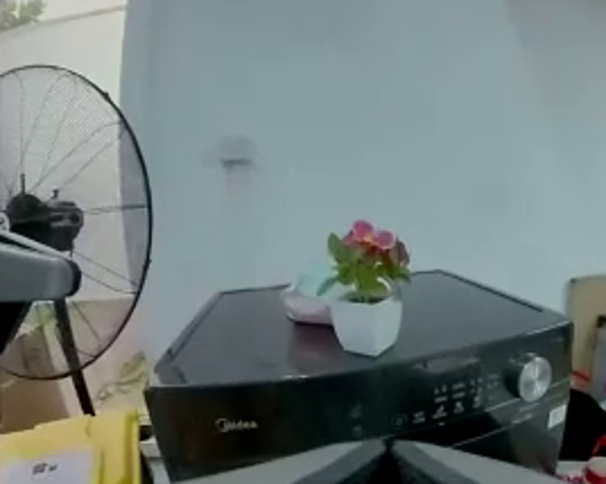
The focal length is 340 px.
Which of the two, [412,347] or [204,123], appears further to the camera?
[204,123]

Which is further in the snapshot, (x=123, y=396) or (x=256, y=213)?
(x=123, y=396)

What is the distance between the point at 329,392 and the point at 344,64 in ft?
3.42

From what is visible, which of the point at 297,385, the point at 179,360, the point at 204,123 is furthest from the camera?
the point at 204,123

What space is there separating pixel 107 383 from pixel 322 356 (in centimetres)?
192.9

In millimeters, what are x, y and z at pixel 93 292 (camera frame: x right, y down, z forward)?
(-658, 144, 1039)

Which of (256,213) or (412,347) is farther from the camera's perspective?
(256,213)

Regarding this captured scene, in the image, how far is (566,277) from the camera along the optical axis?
1164 mm

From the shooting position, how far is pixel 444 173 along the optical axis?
1116 mm

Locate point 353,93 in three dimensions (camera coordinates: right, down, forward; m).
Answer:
(0.150, -0.488, 1.085)

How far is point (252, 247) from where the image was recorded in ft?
3.67

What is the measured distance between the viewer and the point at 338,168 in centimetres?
110.5

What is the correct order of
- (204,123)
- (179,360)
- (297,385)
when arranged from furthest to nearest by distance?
1. (204,123)
2. (179,360)
3. (297,385)

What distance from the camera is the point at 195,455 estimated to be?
1.212 feet

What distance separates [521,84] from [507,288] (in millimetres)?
817

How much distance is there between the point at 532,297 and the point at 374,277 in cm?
114.9

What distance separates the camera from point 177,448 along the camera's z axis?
37.0 centimetres

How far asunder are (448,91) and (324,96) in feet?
1.44

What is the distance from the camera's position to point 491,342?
37.2cm

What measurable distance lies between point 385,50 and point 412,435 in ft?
3.77

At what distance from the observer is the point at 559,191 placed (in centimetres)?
113.8

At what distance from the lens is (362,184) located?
1.11 metres

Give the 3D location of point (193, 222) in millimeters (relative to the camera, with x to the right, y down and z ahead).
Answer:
(-346, -62, 1106)
